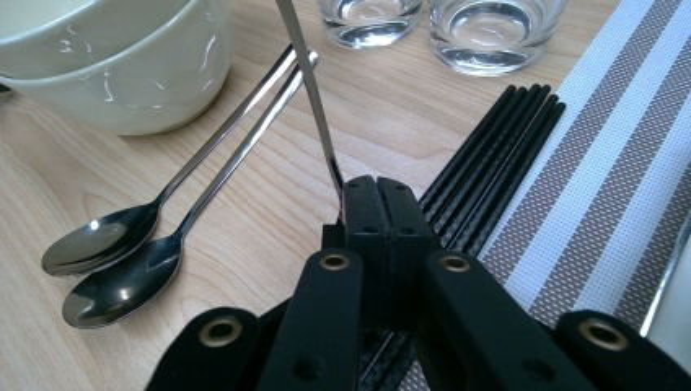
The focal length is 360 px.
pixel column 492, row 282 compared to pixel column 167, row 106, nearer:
pixel column 492, row 282
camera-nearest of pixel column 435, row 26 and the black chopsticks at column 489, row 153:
the black chopsticks at column 489, row 153
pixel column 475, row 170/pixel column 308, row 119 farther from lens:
pixel column 308, row 119
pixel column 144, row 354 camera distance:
15 cm
